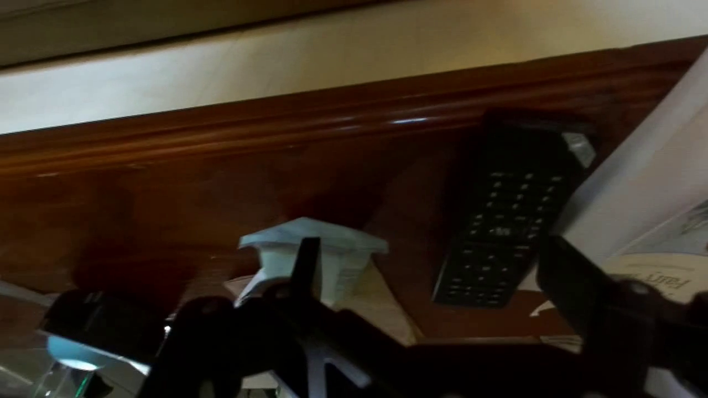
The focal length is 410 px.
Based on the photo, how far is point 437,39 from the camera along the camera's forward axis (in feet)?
1.49

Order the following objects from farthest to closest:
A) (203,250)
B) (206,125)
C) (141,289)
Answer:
(141,289), (203,250), (206,125)

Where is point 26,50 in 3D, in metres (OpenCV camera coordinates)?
(-0.495, -0.227, 0.609)

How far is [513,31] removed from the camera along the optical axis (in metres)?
0.44

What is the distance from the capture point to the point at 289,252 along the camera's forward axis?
9.44 inches

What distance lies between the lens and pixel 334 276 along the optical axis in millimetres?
245

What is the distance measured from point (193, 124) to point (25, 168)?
11.9 cm

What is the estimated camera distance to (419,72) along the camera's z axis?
413 mm

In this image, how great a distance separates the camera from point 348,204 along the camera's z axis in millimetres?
271

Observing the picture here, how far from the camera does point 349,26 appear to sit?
0.52m

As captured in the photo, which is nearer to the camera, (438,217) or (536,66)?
(536,66)

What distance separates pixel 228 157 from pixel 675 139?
0.24 meters

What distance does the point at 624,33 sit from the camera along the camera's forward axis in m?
0.40

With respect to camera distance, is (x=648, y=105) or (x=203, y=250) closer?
(x=648, y=105)

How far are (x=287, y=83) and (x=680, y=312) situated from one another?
0.41 m

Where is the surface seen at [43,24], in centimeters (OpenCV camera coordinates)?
(-44.2, -25.1, 57.5)

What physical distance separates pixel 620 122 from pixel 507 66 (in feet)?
0.22

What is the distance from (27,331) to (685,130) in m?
0.60

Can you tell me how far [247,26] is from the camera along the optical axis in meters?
0.57

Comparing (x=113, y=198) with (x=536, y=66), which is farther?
(x=113, y=198)

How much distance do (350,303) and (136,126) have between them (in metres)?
0.18

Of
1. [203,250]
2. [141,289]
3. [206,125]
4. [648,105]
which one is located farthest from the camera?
[141,289]

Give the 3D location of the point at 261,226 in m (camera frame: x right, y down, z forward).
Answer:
(-0.068, 0.018, 0.290)
